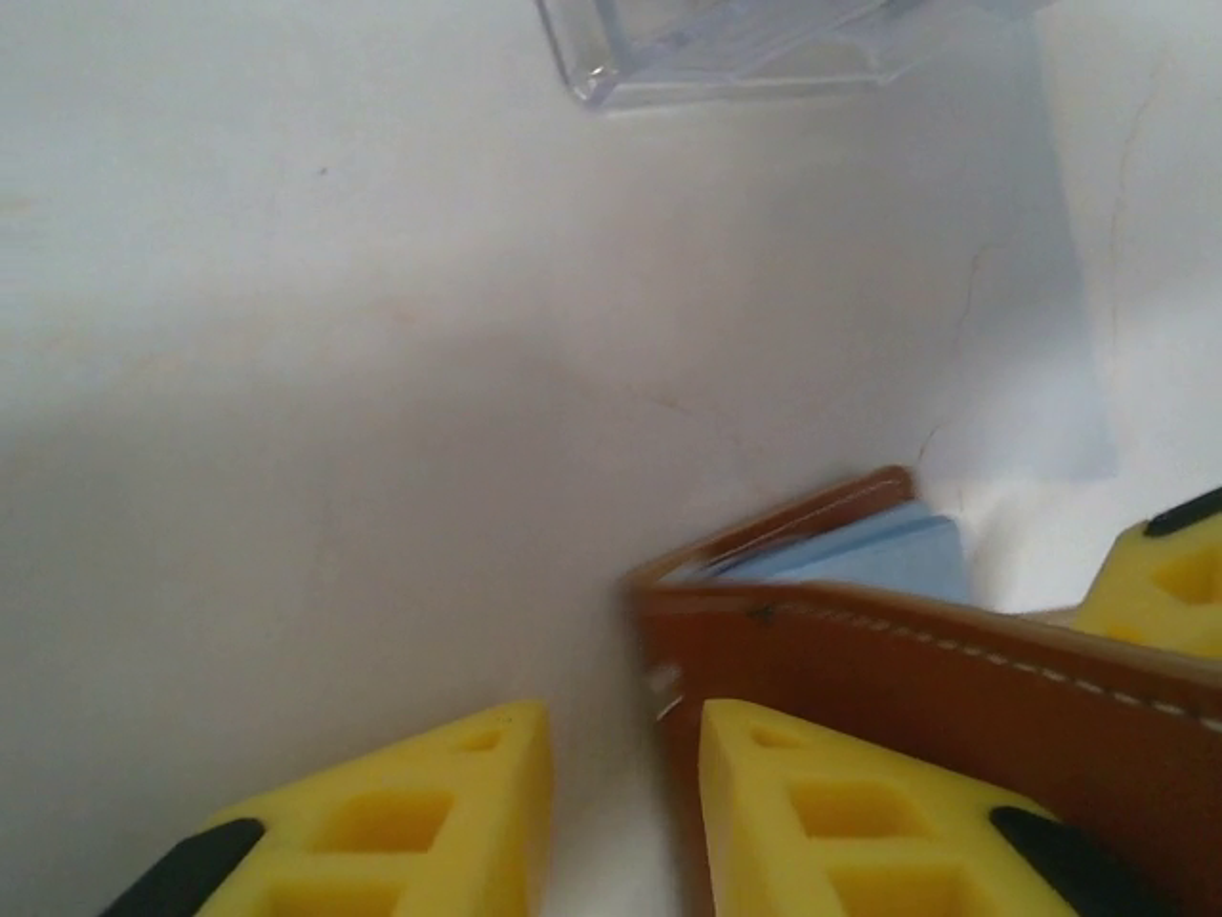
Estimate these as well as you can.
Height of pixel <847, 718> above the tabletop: 38 mm
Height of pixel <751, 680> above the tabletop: 24 mm
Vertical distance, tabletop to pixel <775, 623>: 30 mm
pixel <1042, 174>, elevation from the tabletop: 0 mm
